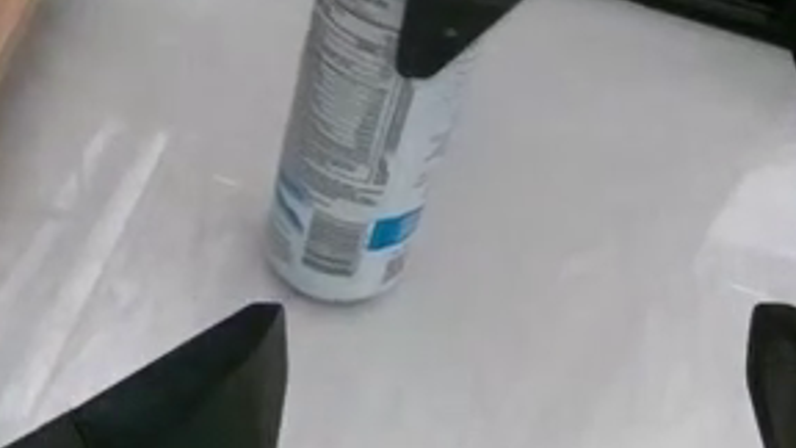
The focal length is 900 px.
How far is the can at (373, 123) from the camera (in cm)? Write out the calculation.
Physical size ≈ 5.3 cm
Edge pixels: (290, 104), (449, 140)
Size in pixels = sqrt((449 - 290)^2 + (140 - 104)^2) = 163 px
Distance = focal length * physical size / size in pixels = 900 * 5.3 / 163 = 29.3 cm
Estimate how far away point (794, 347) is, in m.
0.09
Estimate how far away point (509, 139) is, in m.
0.46
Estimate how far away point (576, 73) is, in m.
0.52
